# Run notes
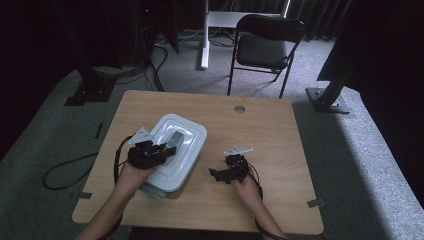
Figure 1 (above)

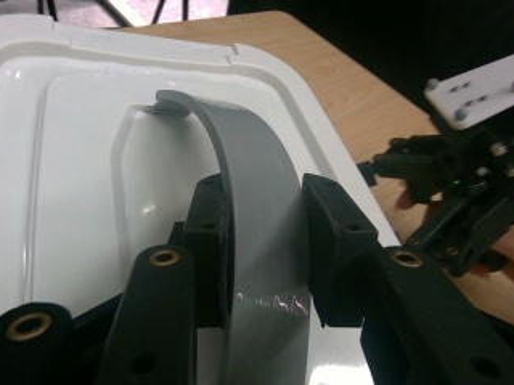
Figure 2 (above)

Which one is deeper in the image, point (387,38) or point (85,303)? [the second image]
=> Point (387,38).
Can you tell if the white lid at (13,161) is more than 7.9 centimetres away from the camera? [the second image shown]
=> Yes.
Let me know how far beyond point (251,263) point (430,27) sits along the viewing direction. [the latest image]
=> 107.0 centimetres.
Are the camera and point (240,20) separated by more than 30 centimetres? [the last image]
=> Yes.
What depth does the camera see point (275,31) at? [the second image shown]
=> 59.7 centimetres.
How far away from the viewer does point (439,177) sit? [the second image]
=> 26.9 centimetres.
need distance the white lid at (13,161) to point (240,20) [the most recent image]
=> 52.8 centimetres.
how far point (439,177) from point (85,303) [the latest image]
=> 25.3 centimetres.
